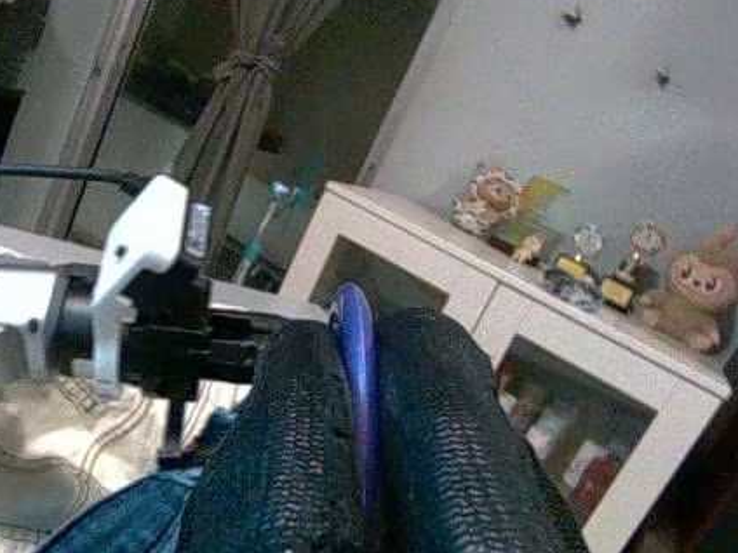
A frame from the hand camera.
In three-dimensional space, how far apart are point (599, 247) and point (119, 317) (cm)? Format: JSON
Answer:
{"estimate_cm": 121.9}
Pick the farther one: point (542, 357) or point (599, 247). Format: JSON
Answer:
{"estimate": "point (599, 247)"}
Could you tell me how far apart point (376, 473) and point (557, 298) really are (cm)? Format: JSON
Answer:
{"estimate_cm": 112.5}
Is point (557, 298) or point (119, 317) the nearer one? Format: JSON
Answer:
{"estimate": "point (119, 317)"}
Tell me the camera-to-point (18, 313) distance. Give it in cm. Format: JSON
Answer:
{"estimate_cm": 32.0}
